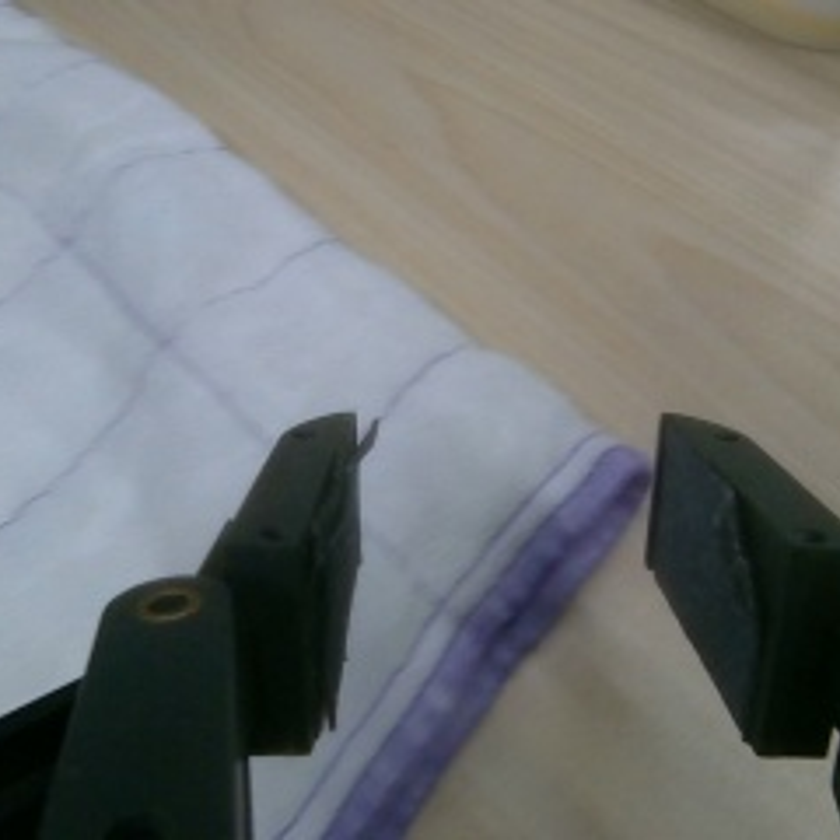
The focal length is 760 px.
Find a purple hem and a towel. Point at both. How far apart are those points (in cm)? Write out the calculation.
Purple hem: at (505, 624), depth: about 14.4 cm
Towel: at (33, 313), depth: about 18.5 cm
Gap in the image plane: about 12.9 cm
Depth gap = 18.5 - 14.4 = 4.1 cm
Distance = sqrt(gap in the image plane^2 + depth gap^2) = sqrt(12.9^2 + 4.1^2) = 13.5 cm
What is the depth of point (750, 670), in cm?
7.6
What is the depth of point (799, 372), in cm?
16.5
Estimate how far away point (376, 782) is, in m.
0.132
